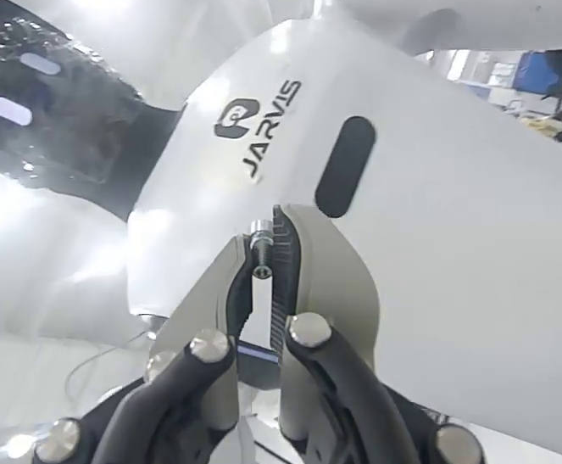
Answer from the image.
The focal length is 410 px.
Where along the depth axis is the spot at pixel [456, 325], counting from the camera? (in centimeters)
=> 25.6 centimeters
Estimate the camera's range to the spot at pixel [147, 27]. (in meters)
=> 3.570 meters
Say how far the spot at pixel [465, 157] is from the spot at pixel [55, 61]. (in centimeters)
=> 35.0 centimeters
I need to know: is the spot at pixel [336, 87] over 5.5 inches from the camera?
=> yes
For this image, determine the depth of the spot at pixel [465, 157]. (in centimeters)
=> 26.5 centimeters
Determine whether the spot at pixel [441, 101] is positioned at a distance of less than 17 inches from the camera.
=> yes
